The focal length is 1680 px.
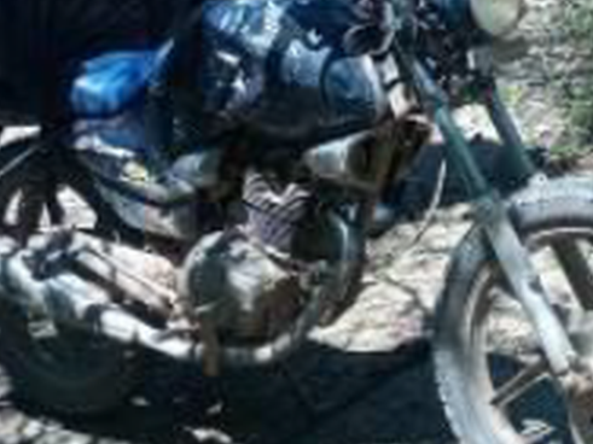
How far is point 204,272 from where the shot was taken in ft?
11.5

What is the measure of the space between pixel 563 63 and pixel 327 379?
8.54ft

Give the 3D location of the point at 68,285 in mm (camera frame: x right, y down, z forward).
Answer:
(-513, 142, 3807)

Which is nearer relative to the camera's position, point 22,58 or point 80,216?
point 22,58

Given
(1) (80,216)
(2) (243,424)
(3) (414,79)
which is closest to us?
(3) (414,79)

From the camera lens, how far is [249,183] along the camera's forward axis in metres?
3.55

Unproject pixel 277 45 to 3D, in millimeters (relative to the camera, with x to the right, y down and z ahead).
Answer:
(-39, -354, 3346)

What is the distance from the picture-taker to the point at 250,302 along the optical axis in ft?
11.3

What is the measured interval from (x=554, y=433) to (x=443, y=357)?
47 centimetres

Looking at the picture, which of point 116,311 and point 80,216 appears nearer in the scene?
point 116,311

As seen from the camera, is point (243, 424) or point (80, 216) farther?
point (80, 216)

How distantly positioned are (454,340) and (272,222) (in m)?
0.46

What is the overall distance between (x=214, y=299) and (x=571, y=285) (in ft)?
2.45

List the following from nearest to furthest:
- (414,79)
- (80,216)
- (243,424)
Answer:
1. (414,79)
2. (243,424)
3. (80,216)

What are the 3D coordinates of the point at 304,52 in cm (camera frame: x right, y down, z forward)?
(2, -34, 331)

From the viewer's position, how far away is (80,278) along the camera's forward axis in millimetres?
3854

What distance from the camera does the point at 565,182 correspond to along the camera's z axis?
3148 millimetres

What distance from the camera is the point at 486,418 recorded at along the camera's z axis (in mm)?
3344

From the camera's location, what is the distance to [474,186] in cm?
317

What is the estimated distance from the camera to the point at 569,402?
3233 millimetres

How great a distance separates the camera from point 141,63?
12.3ft

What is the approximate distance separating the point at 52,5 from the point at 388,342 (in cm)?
127

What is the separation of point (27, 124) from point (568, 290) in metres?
1.34
